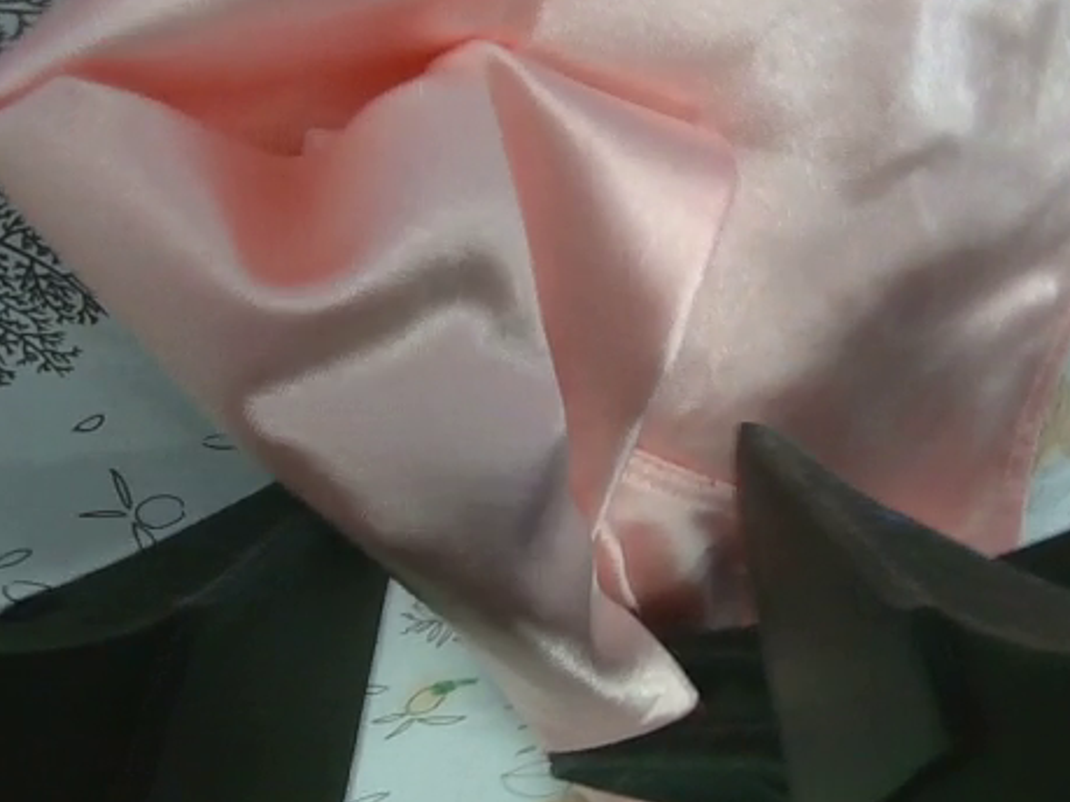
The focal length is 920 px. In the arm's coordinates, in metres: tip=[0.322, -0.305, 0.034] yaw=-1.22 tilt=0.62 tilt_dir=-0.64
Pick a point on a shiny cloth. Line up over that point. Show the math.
Shiny cloth: pixel (532, 127)
Going straight down, the gripper lands at: (547, 424)
Gap right in the picture ≈ -0.002 m
Gap up in the picture ≈ 0.052 m
Picture right, in the arm's axes = (cos(yaw), sin(yaw)) = (cos(-1.22), sin(-1.22)) = (0.344, -0.939)
Picture up, in the arm's axes = (-sin(yaw), cos(yaw)) = (0.939, 0.344)
Move = gap right × picture right + gap up × picture up = -0.002 × (0.344, -0.939) + 0.052 × (0.939, 0.344) = (0.048, 0.020) m
Target = tip + move = (0.322, -0.305) + (0.048, 0.020) = (0.370, -0.285) m
Length of the move = √(0.048² + 0.020²) = 0.052 m
Lined up before the move (within 0.02 m)? 0.052 ≥ 0.02, so no
